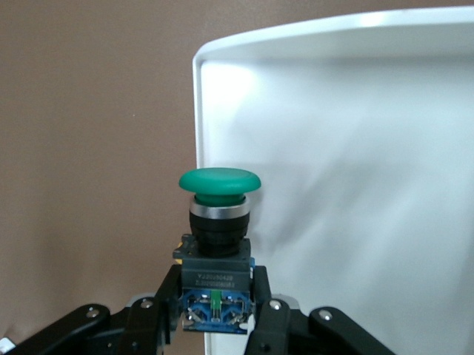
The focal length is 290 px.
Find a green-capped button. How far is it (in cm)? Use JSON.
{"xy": [218, 186], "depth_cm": 13.5}
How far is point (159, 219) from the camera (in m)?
0.28
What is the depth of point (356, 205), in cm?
20.6
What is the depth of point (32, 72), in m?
0.26
